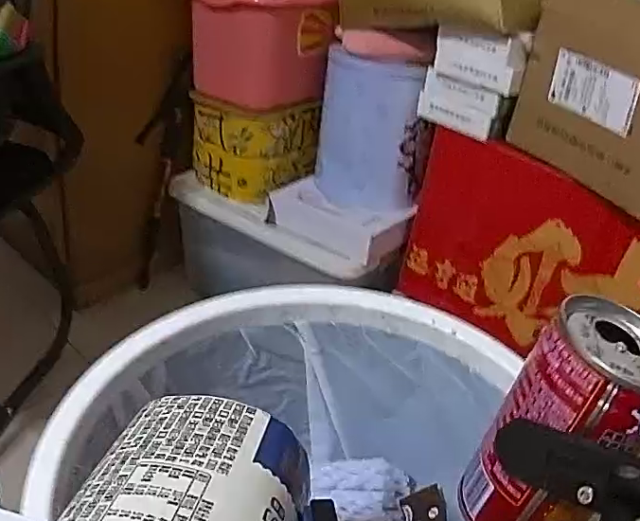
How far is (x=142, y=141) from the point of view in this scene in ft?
3.305

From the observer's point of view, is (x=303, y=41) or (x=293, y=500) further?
(x=303, y=41)

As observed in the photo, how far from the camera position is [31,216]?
0.803m

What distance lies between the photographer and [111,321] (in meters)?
1.056

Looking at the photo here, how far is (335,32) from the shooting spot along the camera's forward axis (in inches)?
36.25

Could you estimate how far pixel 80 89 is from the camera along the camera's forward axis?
86.0 centimetres

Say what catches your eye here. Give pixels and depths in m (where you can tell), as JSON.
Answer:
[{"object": "clear bag", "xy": [218, 368]}, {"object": "white-and-blue printed carton", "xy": [191, 490], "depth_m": 0.088}, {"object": "red printed carton", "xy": [532, 243], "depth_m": 0.796}]

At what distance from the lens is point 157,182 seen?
107.8 cm

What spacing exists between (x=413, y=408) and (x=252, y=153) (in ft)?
2.381

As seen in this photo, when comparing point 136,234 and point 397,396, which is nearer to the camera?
point 397,396

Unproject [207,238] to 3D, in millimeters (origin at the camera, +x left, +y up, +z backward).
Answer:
(203, 43, -1051)

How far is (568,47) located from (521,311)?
1.292ft

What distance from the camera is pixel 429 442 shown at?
11.98 inches

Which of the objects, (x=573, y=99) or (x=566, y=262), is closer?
(x=573, y=99)

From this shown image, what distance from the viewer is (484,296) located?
0.875 metres

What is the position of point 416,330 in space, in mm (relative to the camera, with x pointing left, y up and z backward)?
(-48, -34, -288)

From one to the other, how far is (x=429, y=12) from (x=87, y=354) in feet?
2.610
